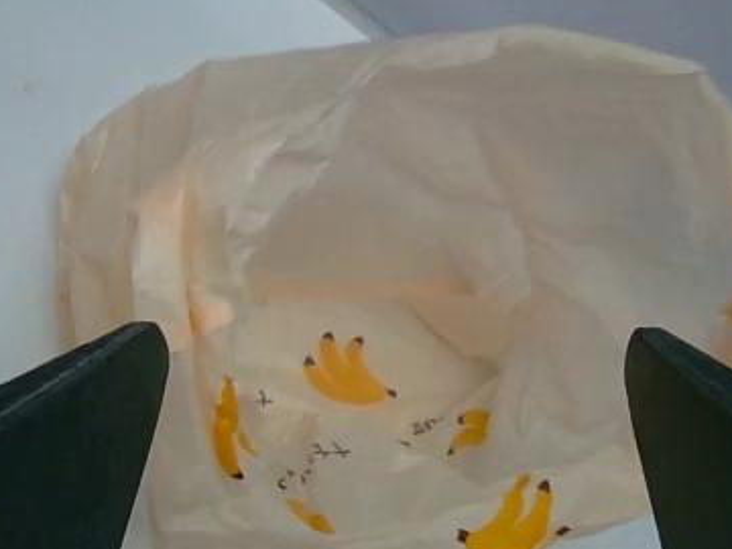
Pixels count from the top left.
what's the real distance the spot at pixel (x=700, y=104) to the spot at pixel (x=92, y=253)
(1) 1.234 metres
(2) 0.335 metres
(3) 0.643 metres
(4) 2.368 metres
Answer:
(2)
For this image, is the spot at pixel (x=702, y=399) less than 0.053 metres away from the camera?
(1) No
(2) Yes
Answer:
(1)
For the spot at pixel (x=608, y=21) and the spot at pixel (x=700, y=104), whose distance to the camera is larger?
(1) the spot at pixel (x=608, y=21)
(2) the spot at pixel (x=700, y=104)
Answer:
(1)
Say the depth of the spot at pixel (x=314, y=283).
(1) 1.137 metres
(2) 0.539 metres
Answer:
(2)
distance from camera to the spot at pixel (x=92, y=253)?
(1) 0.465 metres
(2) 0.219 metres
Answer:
(1)
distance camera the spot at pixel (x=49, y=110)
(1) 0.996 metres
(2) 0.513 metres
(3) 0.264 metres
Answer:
(2)
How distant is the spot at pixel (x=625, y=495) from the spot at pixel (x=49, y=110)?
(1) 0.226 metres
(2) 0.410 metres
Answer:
(2)
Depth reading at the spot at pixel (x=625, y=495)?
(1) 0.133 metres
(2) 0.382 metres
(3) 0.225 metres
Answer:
(2)
